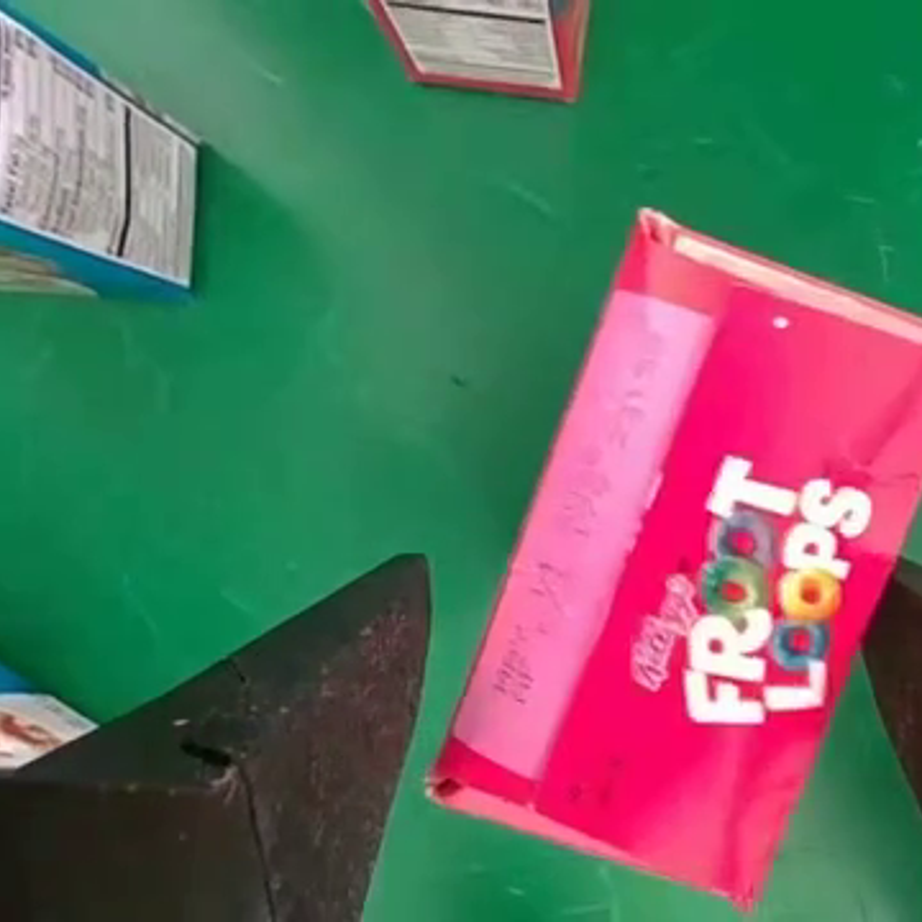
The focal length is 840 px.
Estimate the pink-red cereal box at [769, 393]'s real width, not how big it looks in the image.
40 mm
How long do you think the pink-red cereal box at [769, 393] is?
69 mm
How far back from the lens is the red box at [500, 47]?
183 mm
